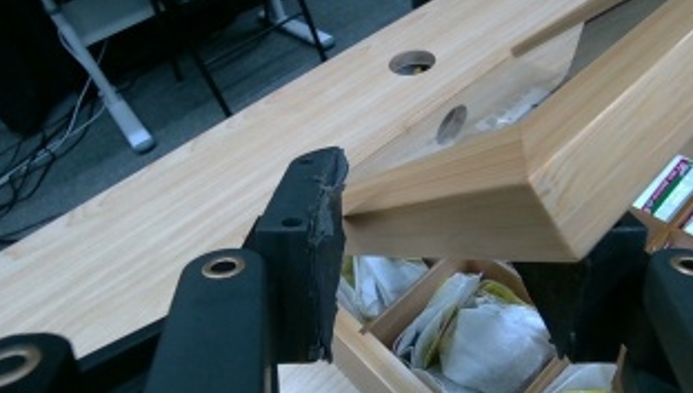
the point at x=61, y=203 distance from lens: 1620 mm
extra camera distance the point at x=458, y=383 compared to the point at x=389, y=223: 112 mm
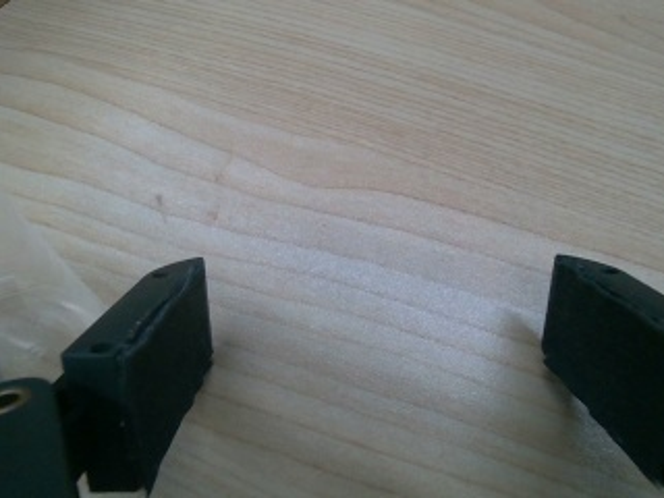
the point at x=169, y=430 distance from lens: 71 mm
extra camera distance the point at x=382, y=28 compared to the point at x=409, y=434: 67 mm
